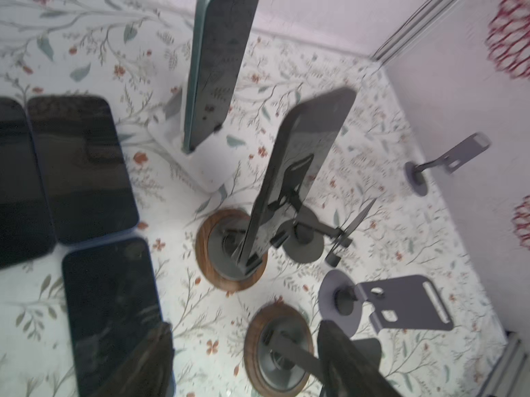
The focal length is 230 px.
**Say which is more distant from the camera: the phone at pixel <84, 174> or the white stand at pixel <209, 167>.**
The white stand.

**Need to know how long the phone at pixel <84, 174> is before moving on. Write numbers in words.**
Fifteen centimetres.

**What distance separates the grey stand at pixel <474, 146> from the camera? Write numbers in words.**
Forty-six centimetres.

